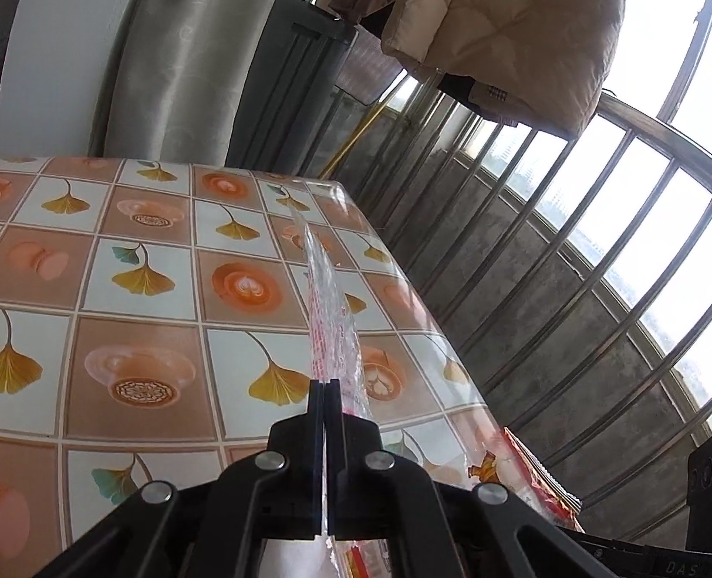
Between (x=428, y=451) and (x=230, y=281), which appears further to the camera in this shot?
(x=230, y=281)

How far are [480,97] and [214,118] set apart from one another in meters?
0.667

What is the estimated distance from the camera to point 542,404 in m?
0.829

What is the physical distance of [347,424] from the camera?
0.095 m

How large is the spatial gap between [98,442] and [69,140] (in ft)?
2.605

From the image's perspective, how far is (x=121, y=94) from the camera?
54.2 cm

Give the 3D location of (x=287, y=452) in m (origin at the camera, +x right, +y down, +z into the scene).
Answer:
(-0.017, 0.041, 0.083)

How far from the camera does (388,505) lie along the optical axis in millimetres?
67

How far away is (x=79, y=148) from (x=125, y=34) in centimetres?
28.5

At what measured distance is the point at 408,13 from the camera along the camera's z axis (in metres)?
0.580

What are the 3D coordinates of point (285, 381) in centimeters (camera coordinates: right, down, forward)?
(-5.1, 6.7, 25.3)

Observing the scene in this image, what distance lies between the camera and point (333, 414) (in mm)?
98

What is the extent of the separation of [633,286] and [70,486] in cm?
105.4

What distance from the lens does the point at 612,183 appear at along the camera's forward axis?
2.467ft

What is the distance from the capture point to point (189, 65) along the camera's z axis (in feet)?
1.941

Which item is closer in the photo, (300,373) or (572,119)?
(300,373)

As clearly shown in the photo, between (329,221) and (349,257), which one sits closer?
(349,257)
